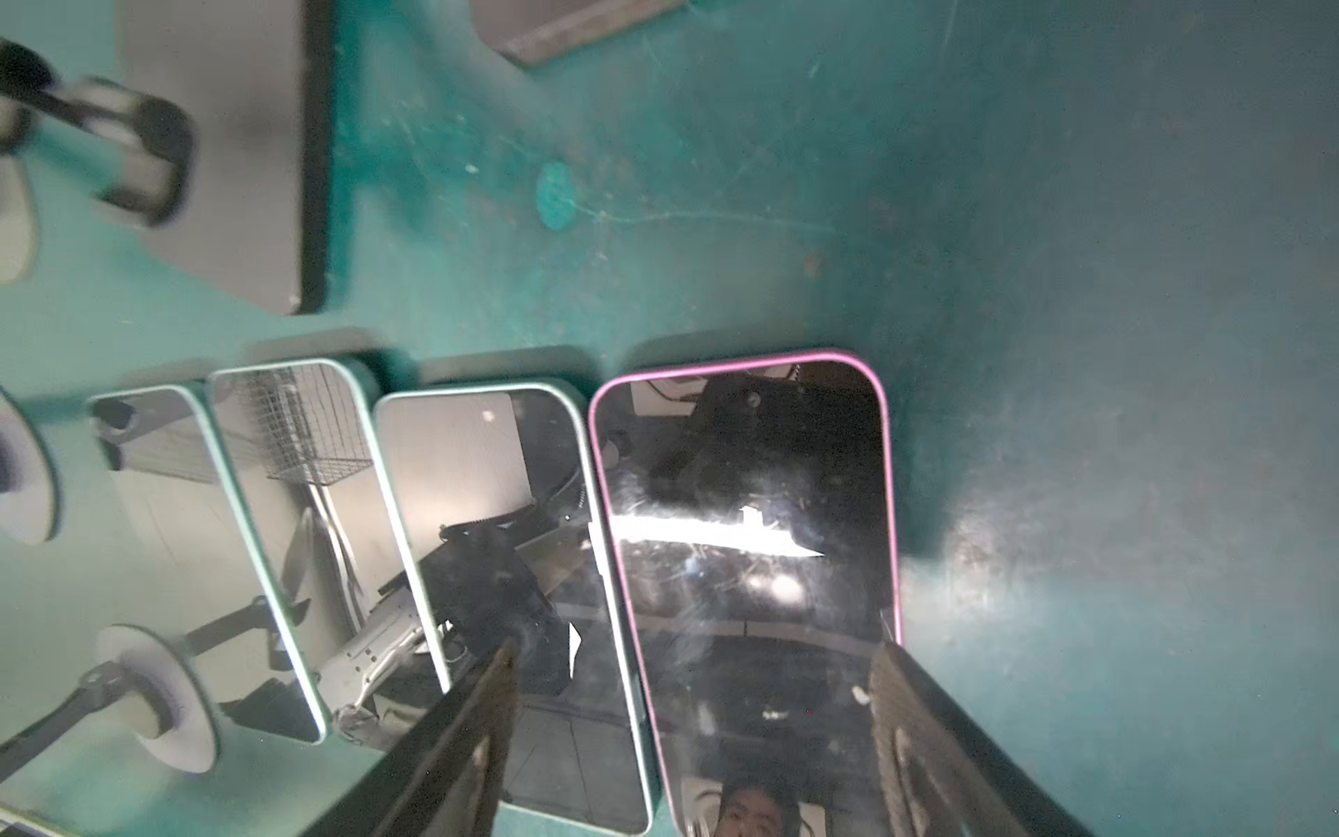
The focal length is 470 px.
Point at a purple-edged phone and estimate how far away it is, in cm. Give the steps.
Location: (741, 451)
Opposite edges: (630, 617), (897, 586)
Span in pixels = sqrt((897 - 630)^2 + (617 - 586)^2) = 269 px
Actual span: about 7.2 cm
Depth = focal length * actual span / span in pixels = 470 * 7.2 / 269 = 12.6 cm
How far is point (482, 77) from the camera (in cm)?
11.8
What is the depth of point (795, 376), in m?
0.105
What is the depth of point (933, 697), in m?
0.077
